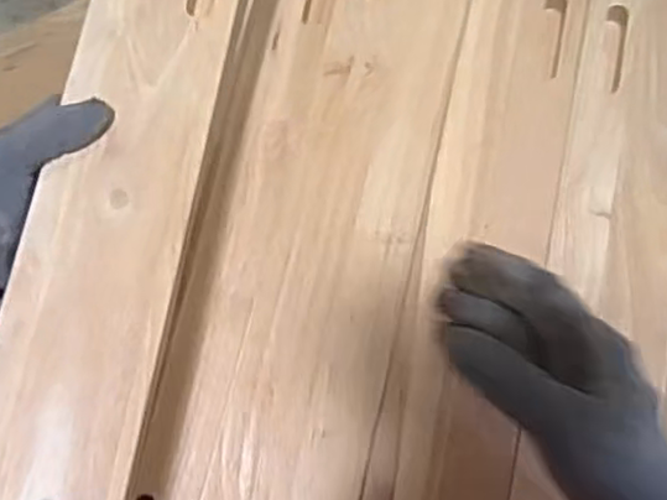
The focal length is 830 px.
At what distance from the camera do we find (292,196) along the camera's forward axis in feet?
1.571

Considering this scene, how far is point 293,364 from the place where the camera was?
0.450m

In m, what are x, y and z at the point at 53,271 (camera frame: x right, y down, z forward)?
(-0.142, 0.011, 0.423)

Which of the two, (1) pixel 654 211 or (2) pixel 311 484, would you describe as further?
(1) pixel 654 211

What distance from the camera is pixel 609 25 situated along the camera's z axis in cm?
56.2

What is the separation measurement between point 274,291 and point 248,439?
0.081 metres

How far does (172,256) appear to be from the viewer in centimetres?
43.3

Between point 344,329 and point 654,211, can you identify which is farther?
point 654,211

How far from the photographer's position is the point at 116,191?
1.436 feet

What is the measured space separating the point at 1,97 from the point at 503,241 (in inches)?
16.09

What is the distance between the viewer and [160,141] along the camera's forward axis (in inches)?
17.70

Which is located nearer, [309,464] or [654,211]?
[309,464]

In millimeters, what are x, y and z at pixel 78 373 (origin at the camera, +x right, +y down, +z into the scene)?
(-125, 61, 410)

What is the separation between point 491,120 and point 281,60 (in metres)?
0.160

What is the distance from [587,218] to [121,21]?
1.001 feet

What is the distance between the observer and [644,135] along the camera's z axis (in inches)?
20.99

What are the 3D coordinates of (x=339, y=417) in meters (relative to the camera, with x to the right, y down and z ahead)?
(0.004, 0.089, 0.440)

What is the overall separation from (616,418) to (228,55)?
0.291 meters

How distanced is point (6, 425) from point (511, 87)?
14.56 inches

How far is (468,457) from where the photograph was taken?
0.483 m

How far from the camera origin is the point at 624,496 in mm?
323
